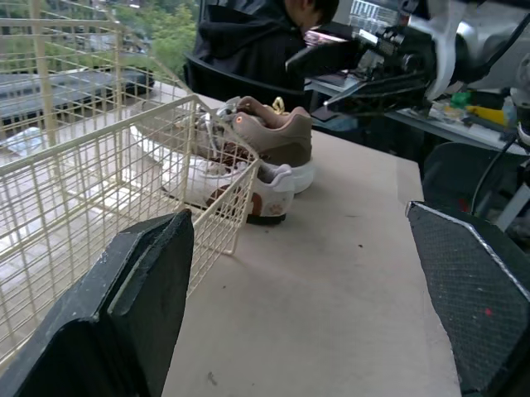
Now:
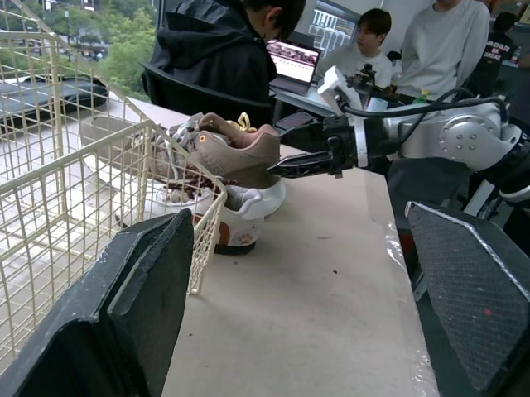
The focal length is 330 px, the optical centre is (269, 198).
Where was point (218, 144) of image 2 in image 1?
[253, 124]
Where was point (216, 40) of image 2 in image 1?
[254, 30]
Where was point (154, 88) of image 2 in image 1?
[195, 78]
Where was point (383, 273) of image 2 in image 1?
[407, 250]
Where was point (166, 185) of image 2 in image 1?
[206, 159]
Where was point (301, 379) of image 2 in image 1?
[321, 330]
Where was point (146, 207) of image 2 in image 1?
[189, 178]
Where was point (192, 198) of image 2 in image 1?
[229, 171]
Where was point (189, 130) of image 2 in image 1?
[227, 112]
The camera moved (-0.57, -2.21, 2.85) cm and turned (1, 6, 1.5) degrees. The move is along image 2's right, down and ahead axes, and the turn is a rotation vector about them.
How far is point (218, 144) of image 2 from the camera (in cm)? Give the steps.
In image 1: (253, 124)
Lens distortion: small
Without the rotation = (253, 124) rotated by (-1, -6, -1.5) degrees = (216, 130)
Shift in y = 130 − 144 = -14 px
Pixels from centre = 130 − 198 = -68 px
Depth = (focal length × move down − pixels from centre × move ahead) / shift = (330 × (-2.21) − (-68) × 2.85) / (-14) = (-729.3 − (-193.8)) / (-14) = -535.5 / (-14) = 38.2 cm
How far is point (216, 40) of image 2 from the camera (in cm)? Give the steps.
In image 1: (254, 30)
Lens distortion: small
Without the rotation = (254, 30) rotated by (-1, -6, -1.5) degrees = (215, 36)
Shift in y = 36 − 40 = -4 px, too small to triangulate
Depth by eye ≈ 83.2 cm
